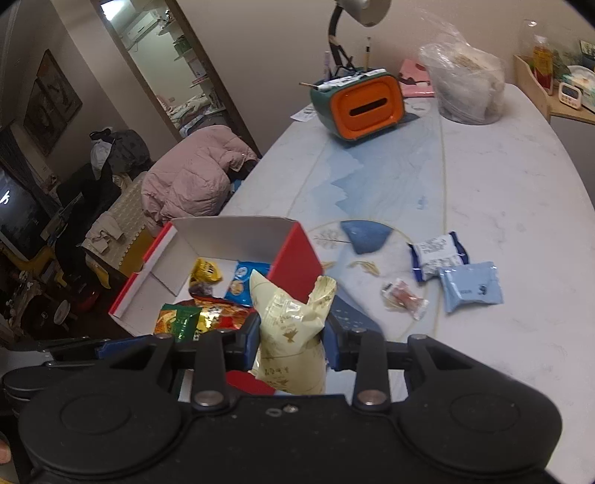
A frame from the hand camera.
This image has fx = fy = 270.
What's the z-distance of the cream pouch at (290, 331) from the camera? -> 12.7 cm
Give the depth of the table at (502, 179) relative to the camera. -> 38.0 cm
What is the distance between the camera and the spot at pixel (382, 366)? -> 7.1 cm
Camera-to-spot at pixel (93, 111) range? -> 158.1 cm
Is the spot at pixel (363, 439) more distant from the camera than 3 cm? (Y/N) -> Y
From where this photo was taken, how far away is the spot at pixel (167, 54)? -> 273.4 cm
